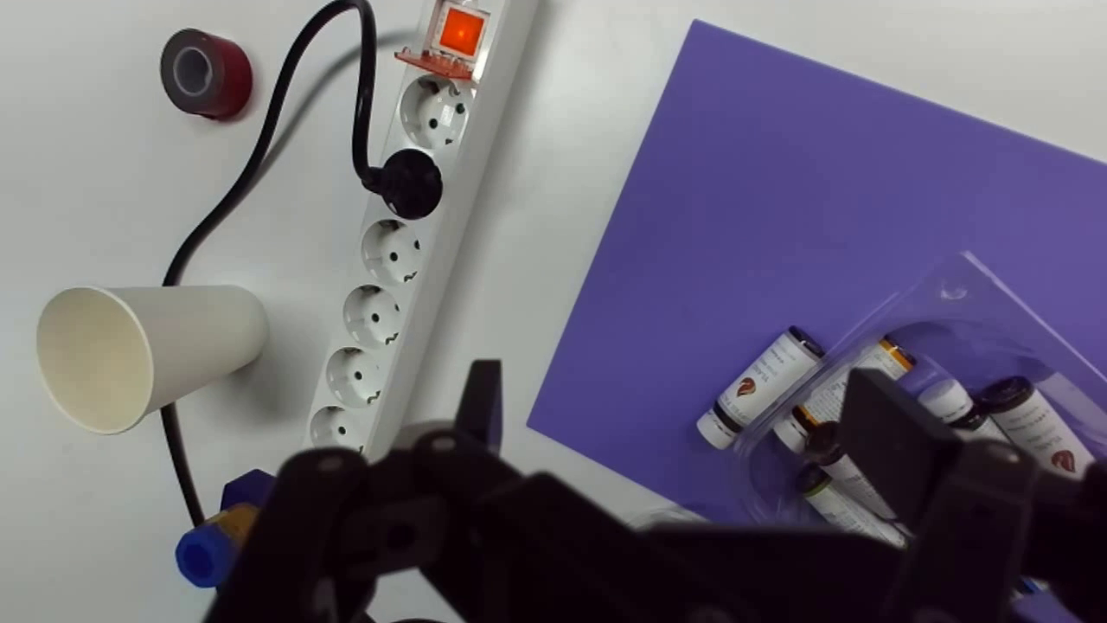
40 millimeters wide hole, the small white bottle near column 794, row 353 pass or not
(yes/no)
yes
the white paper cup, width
I'd estimate 74 millimeters.
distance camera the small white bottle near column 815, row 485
It's 341 millimeters away.
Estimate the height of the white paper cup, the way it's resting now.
I'd say 106 millimeters.
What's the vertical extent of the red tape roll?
It stands 24 millimeters high.
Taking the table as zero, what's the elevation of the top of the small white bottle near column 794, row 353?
It reaches 27 millimeters.
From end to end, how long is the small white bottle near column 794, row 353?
Estimated 79 millimeters.
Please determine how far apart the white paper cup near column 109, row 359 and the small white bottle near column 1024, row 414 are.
486 millimeters
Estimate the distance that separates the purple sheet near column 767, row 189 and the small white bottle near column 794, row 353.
The distance is about 90 millimeters.
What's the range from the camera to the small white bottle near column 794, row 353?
Close to 333 millimeters.
